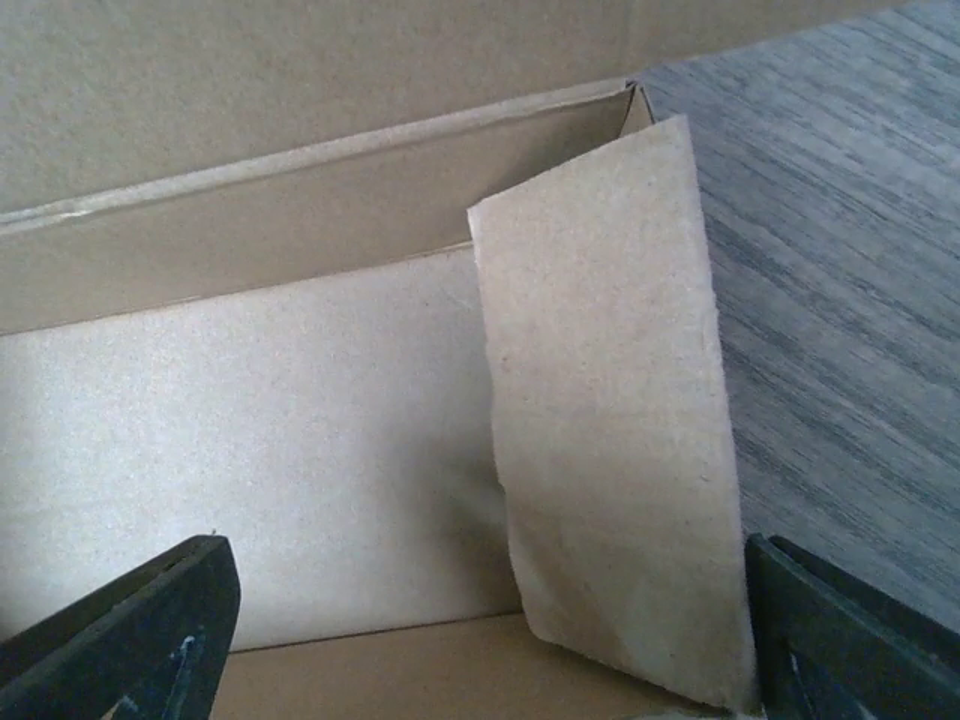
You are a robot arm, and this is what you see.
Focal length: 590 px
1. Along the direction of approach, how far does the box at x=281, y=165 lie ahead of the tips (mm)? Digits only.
23
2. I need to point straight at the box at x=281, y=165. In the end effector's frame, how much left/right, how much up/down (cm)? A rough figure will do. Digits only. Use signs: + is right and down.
[-3, -6]
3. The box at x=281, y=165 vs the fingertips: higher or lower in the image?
higher
